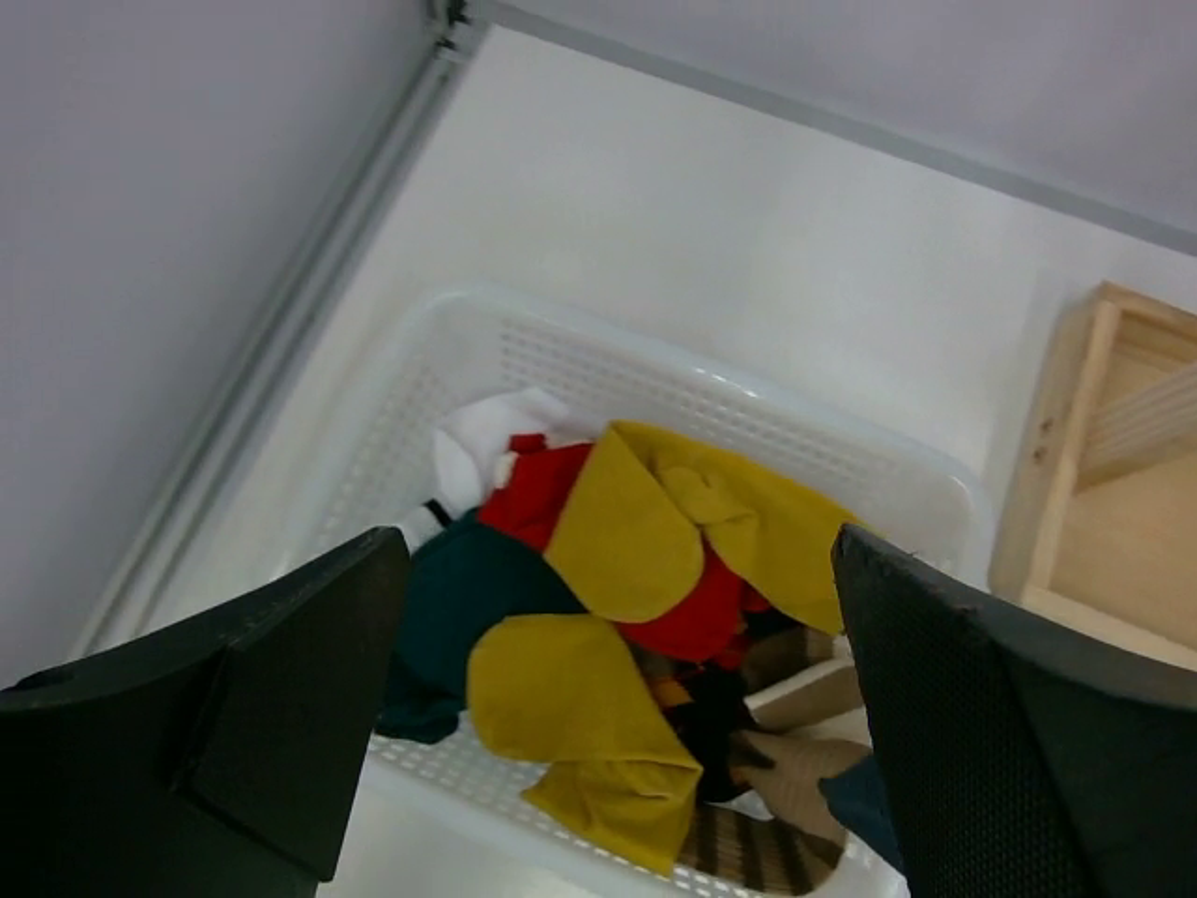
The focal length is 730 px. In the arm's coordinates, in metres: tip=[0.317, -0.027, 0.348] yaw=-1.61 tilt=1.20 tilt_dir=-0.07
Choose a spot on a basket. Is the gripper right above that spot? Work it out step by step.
Basket: at (562, 337)
Where the gripper would land: (590, 644)
Gap right in the image ≈ -0.019 m
Gap up in the image ≈ 0.166 m
Image right, in the arm's axes = (cos(yaw), sin(yaw)) = (cos(-1.61), sin(-1.61)) = (-0.039, -0.999)
Image up, in the arm's axes = (-sin(yaw), cos(yaw)) = (0.999, -0.039)
Move = gap right * image right + gap up * image up = -0.019 * (-0.039, -0.999) + 0.166 * (0.999, -0.039) = (0.167, 0.013) m
Target = tip + move = (0.317, -0.027) + (0.167, 0.013) = (0.484, -0.014) m
Distance to move = sqrt(0.167^2 + 0.013^2) = 0.168 m
Lined up (within 0.02 m)? 0.168 >= 0.02, so no
